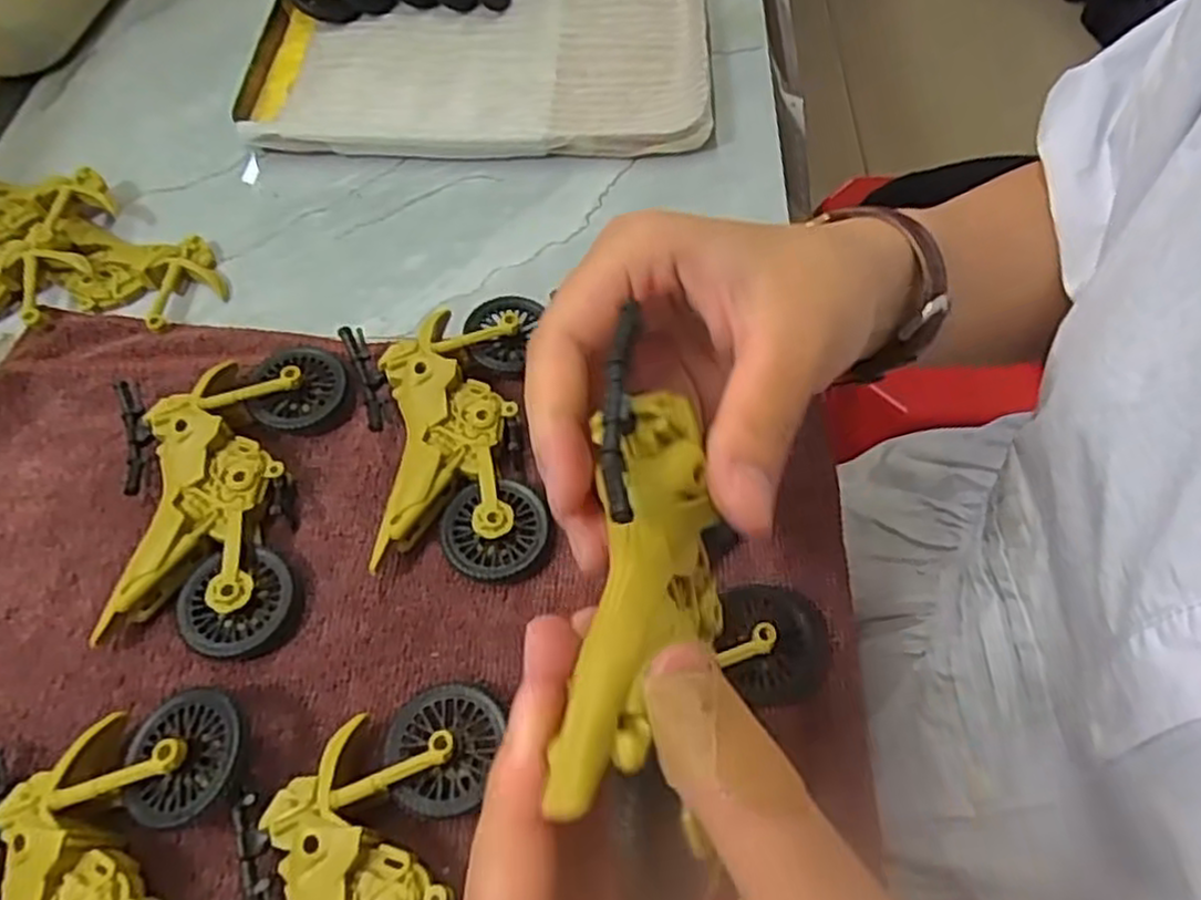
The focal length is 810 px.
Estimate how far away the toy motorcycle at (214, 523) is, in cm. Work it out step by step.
Endpoints: (236, 360), (200, 655)
Real size: about 10.6 cm
Size in pixels = sqrt((236 - 200)^2 + (655 - 360)^2) = 297 px
Distance = focal length * real size / size in pixels = 810 * 10.6 / 297 = 28.9 cm
